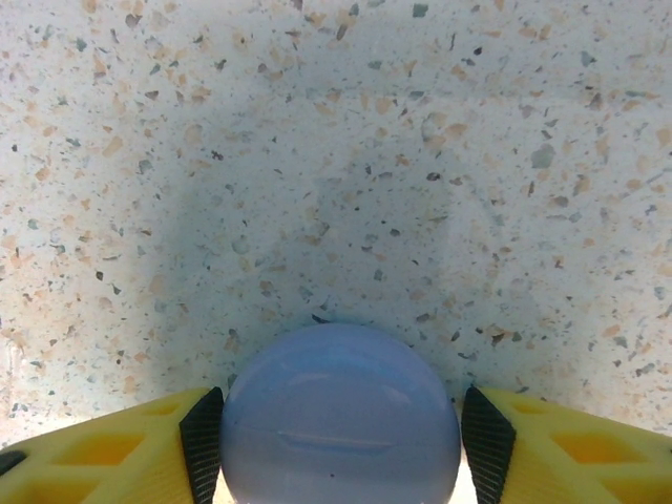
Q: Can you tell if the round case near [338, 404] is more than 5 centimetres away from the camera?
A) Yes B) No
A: A
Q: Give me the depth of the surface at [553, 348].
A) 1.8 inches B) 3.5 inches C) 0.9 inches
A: B
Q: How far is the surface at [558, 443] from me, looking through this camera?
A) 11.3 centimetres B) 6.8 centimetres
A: B
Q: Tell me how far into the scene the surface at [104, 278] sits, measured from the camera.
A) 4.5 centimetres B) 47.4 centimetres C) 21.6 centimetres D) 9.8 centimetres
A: D
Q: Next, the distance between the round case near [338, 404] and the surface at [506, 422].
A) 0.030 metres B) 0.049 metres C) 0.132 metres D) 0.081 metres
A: A
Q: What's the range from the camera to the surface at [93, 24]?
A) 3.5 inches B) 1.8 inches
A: A
